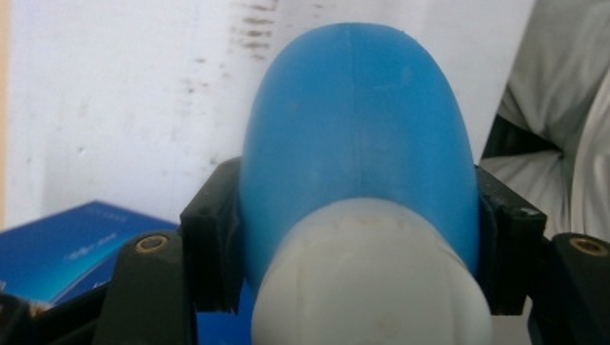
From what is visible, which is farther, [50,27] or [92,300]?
[50,27]

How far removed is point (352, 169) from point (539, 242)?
4.6 cm

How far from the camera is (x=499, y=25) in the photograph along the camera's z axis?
289 mm

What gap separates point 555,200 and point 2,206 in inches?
27.11

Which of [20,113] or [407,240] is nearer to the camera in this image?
[407,240]

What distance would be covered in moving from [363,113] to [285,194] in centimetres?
2.7

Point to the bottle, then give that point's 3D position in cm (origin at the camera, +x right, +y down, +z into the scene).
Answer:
(358, 138), at (1.2, -0.8, 7.8)

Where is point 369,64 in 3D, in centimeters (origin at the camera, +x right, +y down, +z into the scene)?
(1.7, -2.8, 8.7)

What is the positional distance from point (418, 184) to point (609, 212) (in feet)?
1.44

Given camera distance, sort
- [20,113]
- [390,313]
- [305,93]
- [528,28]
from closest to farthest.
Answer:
1. [390,313]
2. [305,93]
3. [20,113]
4. [528,28]

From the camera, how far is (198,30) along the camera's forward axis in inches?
12.94

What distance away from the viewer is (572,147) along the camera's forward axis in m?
0.44

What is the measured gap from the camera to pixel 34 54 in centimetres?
36.0

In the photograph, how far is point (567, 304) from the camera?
6.2 cm

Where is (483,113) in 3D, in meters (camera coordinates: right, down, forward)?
(0.166, -0.055, 0.306)

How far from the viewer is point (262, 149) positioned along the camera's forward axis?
0.09m

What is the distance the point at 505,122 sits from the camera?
0.52 meters

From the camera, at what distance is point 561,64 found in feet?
1.32
